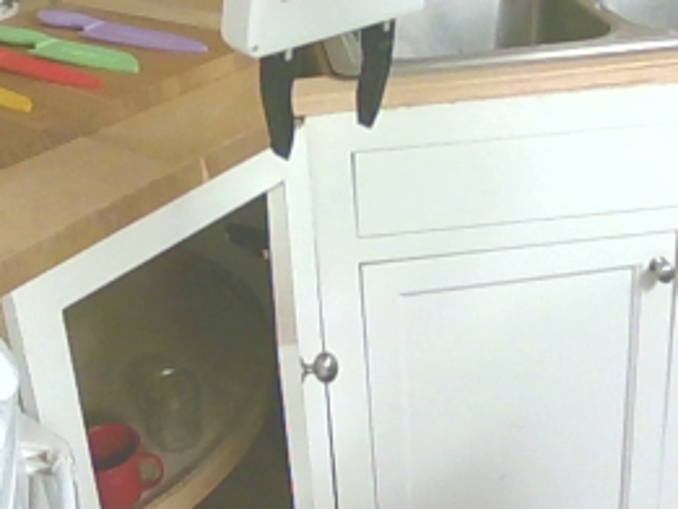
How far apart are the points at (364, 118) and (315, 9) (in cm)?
13.9
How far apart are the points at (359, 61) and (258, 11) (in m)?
0.152
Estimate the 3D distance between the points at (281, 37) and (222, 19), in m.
0.047
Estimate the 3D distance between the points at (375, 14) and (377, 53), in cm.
4.2
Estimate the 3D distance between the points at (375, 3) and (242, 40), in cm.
13.0
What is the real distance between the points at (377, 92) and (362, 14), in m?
0.085
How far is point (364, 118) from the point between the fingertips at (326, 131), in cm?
4.0
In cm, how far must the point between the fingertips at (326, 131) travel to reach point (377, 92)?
5.6
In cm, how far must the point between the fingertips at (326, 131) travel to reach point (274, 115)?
5.8
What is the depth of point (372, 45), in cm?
85.6
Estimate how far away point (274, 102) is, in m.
0.821
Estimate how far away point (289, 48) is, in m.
0.791
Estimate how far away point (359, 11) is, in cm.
81.8
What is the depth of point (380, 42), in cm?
85.8
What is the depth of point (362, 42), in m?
0.865
